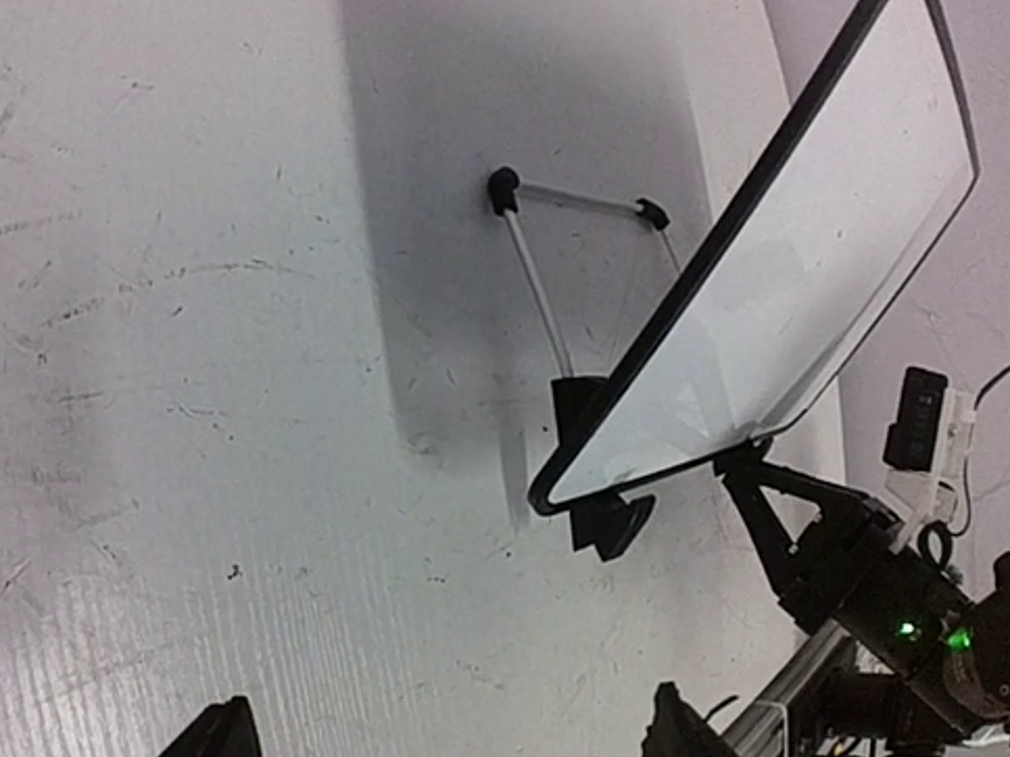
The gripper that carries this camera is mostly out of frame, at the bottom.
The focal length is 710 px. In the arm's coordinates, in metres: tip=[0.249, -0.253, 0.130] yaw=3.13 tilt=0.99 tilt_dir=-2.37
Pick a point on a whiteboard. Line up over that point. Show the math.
Whiteboard: pixel (787, 240)
Spot straight below the gripper: (127, 616)
Gap right in the image ≈ 0.131 m
Gap up in the image ≈ 0.110 m
Image right, in the arm's axes = (cos(yaw), sin(yaw)) = (cos(3.13), sin(3.13)) = (-1.000, 0.012)
Image up, in the arm's axes = (-sin(yaw), cos(yaw)) = (-0.012, -1.000)
Move = gap right × image right + gap up × image up = 0.131 × (-1.000, 0.012) + 0.110 × (-0.012, -1.000) = (-0.132, -0.108) m
Goal = tip + move = (0.249, -0.253) + (-0.132, -0.108) = (0.117, -0.361) m
Distance to move = √((-0.132)² + (-0.108)²) = 0.171 m
Lined up before moving (within 0.02 m)? 0.171 ≥ 0.02, so no
